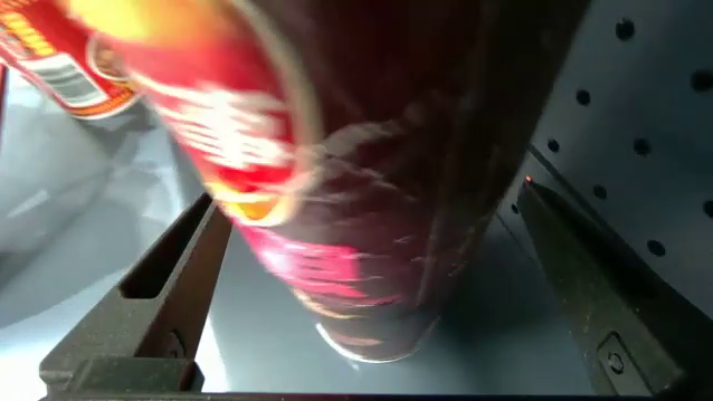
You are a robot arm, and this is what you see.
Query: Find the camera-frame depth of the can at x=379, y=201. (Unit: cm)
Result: 6.0
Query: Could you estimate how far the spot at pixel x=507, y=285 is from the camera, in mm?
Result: 198
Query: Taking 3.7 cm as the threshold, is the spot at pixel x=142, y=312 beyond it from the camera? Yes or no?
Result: yes
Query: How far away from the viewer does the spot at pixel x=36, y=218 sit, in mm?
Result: 235
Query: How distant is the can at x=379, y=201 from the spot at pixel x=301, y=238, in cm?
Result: 1.7
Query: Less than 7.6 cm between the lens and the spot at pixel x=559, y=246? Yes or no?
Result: no
